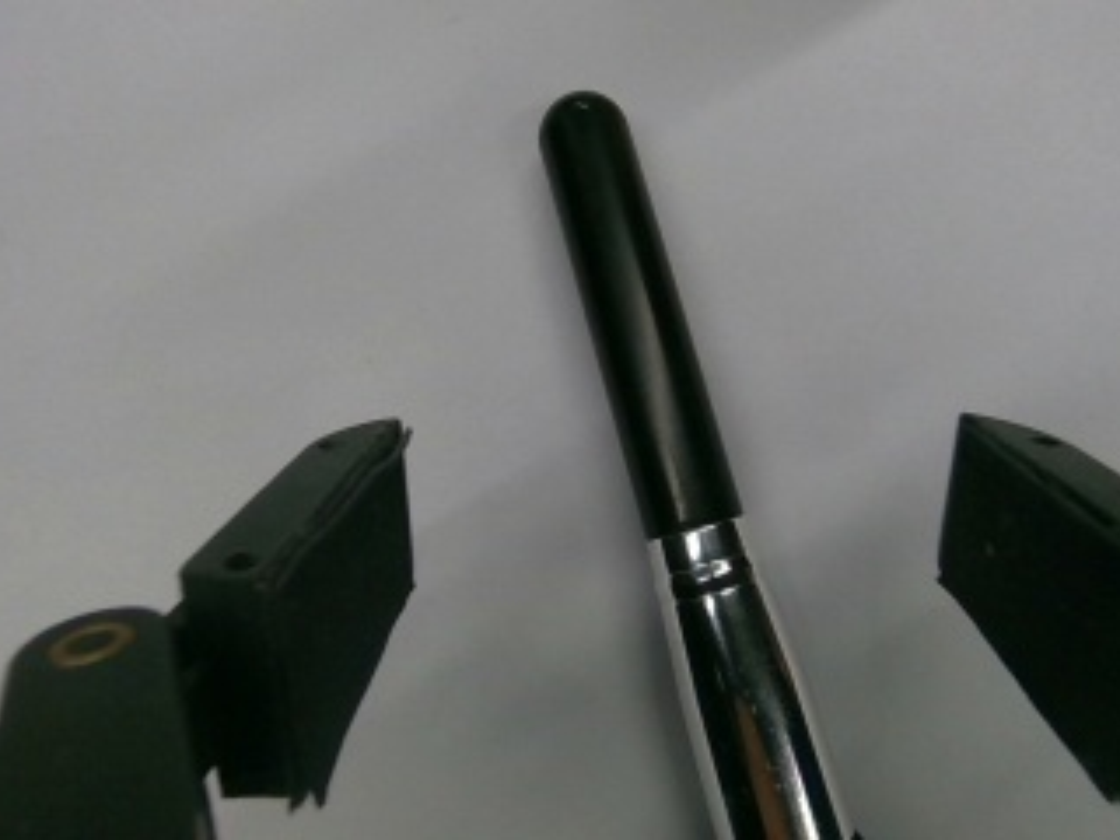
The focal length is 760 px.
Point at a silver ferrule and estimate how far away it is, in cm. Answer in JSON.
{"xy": [761, 757], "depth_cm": 11.2}
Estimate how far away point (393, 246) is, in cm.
14.6
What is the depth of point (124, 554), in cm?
14.1
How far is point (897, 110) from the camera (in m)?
0.14
